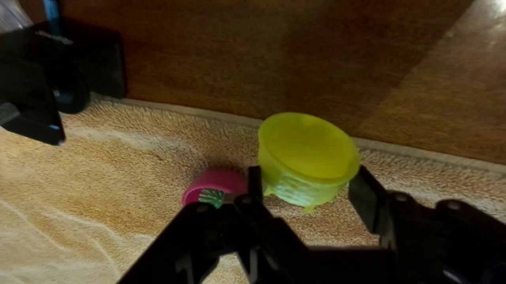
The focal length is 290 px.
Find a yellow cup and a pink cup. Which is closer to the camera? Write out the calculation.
Yellow cup: pixel (308, 151), depth ≈ 15.2 cm
Pink cup: pixel (221, 179), depth ≈ 23.8 cm
Comparison: 15.2 < 23.8
Closer to the camera: yellow cup
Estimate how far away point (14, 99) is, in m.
0.168
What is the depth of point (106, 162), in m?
0.296
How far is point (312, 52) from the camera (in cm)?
18.2
